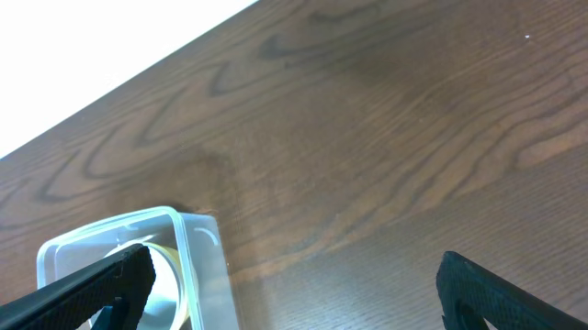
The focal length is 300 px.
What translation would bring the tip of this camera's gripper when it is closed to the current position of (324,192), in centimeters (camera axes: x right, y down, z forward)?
(4.0, 0.0, 25.8)

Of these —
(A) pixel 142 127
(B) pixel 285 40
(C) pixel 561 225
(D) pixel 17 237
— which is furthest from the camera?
(D) pixel 17 237

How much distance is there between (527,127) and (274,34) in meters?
0.318

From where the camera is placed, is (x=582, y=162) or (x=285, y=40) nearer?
(x=582, y=162)

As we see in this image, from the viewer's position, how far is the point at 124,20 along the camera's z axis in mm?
379

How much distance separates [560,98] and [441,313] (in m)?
0.251

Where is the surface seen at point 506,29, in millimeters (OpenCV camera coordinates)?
(238, -148, 326)

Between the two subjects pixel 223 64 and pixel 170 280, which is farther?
pixel 223 64

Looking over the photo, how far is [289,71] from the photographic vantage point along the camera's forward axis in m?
0.390

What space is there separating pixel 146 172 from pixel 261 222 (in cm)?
19.0

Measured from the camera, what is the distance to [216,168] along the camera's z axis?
15.62 inches

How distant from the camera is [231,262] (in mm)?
370

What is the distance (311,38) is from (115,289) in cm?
37.5

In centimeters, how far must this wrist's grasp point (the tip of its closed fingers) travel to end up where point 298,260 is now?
26.6

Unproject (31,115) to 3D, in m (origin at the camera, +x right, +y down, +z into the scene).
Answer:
(-0.406, -0.075, 0.462)

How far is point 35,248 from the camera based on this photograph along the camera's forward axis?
0.461 m

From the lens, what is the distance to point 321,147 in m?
0.362

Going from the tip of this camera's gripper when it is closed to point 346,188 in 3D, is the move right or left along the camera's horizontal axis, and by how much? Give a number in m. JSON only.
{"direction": "right", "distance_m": 0.065}

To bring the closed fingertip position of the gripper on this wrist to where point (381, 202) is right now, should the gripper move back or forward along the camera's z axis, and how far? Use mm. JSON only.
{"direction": "forward", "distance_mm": 239}

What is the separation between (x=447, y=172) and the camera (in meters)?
0.320

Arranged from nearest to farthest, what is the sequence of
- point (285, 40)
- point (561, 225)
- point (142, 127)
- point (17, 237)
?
point (561, 225) < point (285, 40) < point (142, 127) < point (17, 237)

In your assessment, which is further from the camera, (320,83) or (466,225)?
(320,83)

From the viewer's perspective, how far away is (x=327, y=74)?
375mm

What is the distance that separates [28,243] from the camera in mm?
466

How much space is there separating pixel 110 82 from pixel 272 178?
306mm

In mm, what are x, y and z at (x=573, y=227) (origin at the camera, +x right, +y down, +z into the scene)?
(270, 61, 282)

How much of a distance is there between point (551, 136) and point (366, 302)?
0.257m
